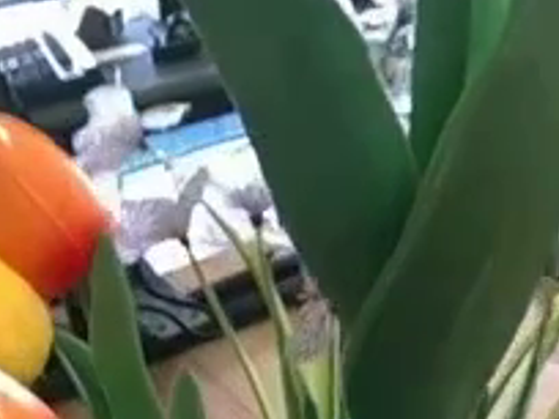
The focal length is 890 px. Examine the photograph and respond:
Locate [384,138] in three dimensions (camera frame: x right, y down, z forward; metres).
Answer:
(0.011, -0.007, 0.093)

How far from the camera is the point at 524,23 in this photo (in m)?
0.08

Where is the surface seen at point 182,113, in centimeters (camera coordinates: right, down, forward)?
(-12.3, -12.1, 118.2)

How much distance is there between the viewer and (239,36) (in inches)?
3.58

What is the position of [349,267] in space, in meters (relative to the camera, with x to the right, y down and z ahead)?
(0.008, 0.006, 0.094)

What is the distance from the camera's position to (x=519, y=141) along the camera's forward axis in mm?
85

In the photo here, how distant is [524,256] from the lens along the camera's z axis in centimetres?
8.8

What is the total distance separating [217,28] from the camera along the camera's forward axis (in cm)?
9.1

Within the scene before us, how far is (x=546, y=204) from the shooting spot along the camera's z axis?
0.286 ft

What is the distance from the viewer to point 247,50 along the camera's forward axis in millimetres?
91

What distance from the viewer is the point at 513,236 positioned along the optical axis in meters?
0.09

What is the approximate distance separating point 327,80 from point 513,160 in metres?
0.02

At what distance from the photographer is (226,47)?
9.2cm
